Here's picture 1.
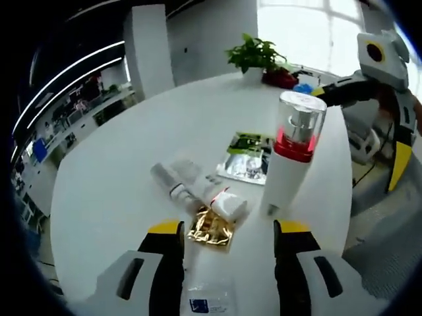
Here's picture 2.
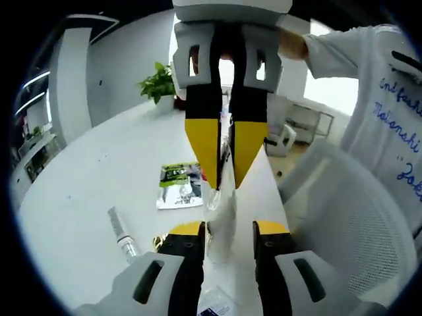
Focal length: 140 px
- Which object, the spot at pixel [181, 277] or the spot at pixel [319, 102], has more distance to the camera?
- the spot at pixel [319, 102]
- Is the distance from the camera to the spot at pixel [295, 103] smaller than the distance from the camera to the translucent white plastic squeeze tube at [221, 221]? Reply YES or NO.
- NO
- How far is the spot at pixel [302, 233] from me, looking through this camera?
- 9.4 in
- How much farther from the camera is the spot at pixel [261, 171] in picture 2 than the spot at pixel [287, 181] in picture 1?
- 10.1 in
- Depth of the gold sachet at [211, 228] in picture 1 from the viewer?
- 7.1 in
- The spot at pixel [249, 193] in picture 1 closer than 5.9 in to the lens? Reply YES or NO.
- NO
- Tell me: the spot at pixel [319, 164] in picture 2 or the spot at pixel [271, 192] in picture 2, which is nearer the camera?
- the spot at pixel [319, 164] in picture 2
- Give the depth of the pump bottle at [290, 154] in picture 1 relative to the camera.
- 4.2 in
